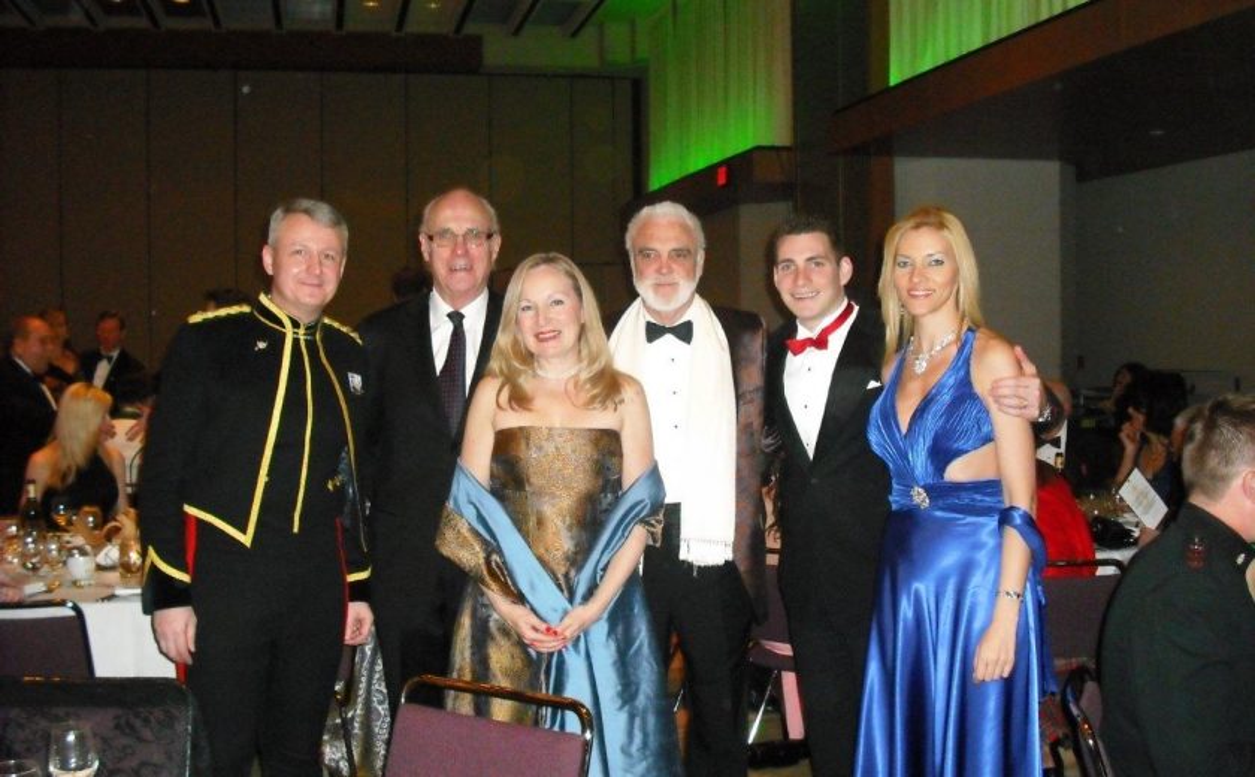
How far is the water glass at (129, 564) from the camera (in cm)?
403.1
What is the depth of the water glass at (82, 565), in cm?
403.9
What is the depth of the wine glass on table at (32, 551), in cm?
421.9
